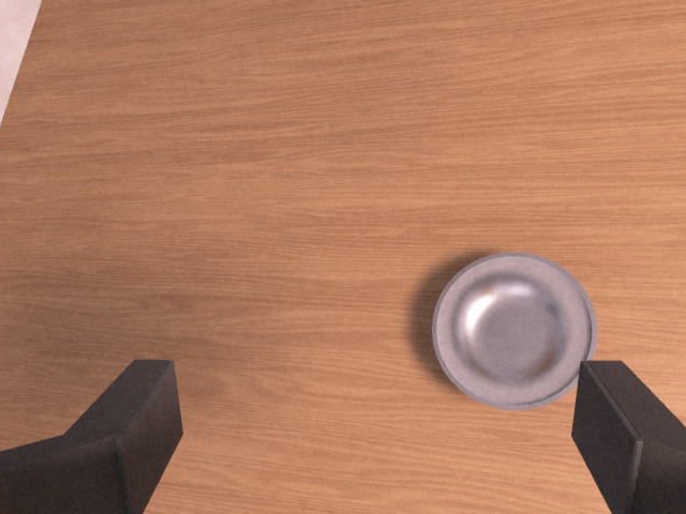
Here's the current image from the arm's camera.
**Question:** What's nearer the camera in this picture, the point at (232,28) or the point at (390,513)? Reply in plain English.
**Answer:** In this photo, of the point at (232,28) and the point at (390,513), the one closer to the camera is the point at (390,513).

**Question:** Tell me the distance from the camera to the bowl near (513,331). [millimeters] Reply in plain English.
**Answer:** As far as I can tell, the bowl near (513,331) is 385 mm from the camera.

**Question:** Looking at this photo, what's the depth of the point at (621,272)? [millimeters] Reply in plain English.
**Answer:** The distance between the lens and the point at (621,272) is 377 mm.

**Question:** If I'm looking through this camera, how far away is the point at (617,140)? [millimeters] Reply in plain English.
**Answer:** The point at (617,140) has a depth from the camera of 405 mm.

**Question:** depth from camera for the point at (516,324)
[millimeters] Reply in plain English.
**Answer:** Relative to the camera, the point at (516,324) sits at a depth of 385 mm.

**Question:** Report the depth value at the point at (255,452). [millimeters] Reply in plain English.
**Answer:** The z-distance from the camera to the point at (255,452) is 423 mm.

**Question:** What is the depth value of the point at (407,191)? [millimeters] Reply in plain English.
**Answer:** The camera is separated from the point at (407,191) by 448 mm.

